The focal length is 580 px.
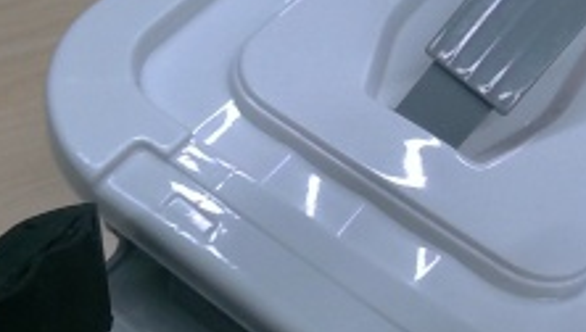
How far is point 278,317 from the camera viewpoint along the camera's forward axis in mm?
112

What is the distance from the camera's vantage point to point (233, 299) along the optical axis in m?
0.120

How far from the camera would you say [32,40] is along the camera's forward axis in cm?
31.6

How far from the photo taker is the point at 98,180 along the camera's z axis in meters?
0.130

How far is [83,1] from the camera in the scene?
13.27 inches

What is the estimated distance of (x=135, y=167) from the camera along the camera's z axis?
0.436 feet

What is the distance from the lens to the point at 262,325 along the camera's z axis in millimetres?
115

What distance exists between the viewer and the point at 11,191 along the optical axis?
264 mm
